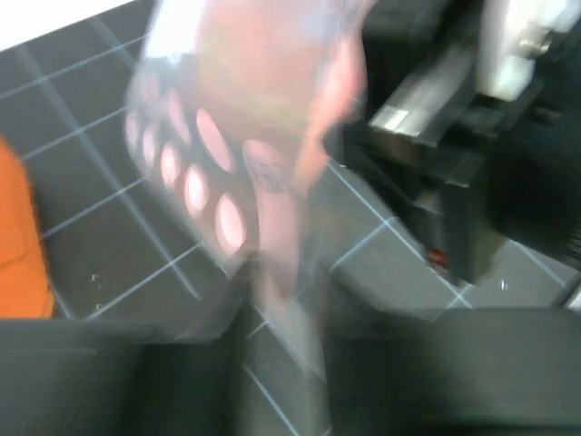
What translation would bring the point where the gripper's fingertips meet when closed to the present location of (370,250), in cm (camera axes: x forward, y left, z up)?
(24.1, -9.0, -1.5)

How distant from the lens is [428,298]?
0.371m

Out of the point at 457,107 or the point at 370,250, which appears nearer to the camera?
the point at 457,107

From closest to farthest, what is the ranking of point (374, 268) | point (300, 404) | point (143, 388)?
point (143, 388) < point (300, 404) < point (374, 268)

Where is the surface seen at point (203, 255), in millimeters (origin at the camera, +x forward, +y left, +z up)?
(373, 92, -37)

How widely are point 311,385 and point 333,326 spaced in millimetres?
280

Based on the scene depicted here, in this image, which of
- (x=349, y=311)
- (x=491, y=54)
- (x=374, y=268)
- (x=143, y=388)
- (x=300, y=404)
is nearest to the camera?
(x=143, y=388)

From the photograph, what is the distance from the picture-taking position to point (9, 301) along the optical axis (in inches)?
10.43

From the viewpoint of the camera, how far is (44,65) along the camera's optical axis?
477 mm

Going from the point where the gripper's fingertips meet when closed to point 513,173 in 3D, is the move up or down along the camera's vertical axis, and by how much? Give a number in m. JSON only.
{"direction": "up", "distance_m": 0.029}

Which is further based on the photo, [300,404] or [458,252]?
[300,404]

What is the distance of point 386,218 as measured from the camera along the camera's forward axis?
16.12 inches

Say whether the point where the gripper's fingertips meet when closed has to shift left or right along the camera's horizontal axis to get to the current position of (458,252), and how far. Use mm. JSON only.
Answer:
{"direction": "right", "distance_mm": 51}

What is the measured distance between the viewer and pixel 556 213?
0.079 metres

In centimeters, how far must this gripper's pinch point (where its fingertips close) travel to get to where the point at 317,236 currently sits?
24.7

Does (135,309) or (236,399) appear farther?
(135,309)

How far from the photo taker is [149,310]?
34.4cm

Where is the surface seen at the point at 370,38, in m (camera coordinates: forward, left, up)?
(0.075, -0.017, 0.039)

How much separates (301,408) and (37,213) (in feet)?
1.110

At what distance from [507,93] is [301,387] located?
0.314 meters

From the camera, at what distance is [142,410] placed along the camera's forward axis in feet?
0.126

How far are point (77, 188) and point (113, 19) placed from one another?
297 millimetres

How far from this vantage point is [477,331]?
34 millimetres

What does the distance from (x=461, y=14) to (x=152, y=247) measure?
1.177ft

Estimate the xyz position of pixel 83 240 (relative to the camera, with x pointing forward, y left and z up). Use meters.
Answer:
(0.371, 0.217, -0.021)

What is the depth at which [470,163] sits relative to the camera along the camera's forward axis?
0.067 metres

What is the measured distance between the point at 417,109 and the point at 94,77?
52.7 centimetres
